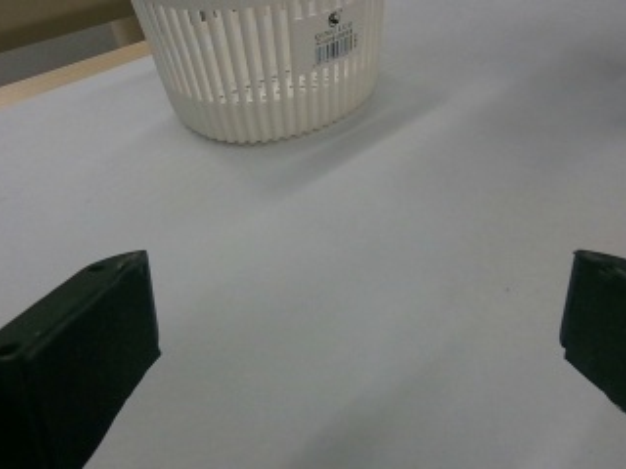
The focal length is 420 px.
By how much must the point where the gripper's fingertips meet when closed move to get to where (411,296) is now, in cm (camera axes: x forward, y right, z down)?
(7.2, 3.0, 2.1)

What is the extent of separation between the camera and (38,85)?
1.207 ft

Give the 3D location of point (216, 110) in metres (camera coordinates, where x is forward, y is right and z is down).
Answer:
(0.253, -0.057, -0.074)

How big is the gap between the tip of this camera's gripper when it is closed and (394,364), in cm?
6.9

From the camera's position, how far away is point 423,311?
178 millimetres

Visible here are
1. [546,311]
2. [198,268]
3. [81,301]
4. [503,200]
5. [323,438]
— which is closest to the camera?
[81,301]

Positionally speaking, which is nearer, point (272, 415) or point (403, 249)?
point (272, 415)

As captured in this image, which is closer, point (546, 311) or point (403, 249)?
point (546, 311)

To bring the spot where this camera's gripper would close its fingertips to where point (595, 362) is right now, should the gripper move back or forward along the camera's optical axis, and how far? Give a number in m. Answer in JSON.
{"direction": "back", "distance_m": 0.032}

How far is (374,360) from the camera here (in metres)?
0.16

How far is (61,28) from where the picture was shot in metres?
1.42

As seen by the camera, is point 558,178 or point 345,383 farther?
point 558,178

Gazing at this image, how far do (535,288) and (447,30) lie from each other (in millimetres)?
308

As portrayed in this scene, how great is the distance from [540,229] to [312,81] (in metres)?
0.15

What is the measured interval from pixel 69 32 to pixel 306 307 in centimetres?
166.3

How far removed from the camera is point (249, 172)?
0.25m

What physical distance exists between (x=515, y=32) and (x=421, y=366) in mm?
362

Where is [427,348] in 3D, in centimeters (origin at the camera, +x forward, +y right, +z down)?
(16.6, 4.5, 4.5)

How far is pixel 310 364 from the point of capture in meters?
0.17

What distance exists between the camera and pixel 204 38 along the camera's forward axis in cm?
22.3

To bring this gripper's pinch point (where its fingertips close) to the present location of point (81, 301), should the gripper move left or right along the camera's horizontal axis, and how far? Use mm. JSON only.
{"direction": "left", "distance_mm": 52}

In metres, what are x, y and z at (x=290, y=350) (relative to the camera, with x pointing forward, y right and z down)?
(0.169, -0.009, 0.046)

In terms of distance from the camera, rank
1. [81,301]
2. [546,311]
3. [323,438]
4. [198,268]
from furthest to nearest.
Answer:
[198,268] > [546,311] > [323,438] > [81,301]

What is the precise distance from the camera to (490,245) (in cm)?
20.3

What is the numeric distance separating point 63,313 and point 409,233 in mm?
170

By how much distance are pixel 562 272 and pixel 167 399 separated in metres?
0.18

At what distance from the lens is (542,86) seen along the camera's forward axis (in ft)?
1.02
